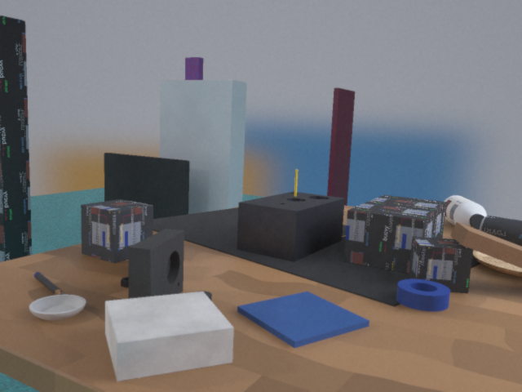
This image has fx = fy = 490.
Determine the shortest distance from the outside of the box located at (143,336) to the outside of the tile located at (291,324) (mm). 47
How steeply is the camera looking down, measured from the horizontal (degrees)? 9
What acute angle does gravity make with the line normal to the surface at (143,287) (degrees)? 90
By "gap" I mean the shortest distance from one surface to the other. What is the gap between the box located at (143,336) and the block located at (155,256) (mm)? 19
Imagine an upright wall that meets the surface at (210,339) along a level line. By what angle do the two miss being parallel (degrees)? 0
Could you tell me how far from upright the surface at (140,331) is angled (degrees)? 90
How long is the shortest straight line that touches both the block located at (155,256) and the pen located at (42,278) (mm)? 96
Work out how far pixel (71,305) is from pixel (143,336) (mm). 179
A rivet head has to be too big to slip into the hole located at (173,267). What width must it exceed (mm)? 39
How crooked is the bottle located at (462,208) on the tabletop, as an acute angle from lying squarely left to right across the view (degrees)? 86
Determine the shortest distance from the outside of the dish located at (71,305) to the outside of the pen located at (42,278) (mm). 15
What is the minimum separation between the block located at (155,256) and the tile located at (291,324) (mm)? 80
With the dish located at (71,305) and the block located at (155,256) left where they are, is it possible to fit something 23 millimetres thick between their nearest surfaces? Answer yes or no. Yes
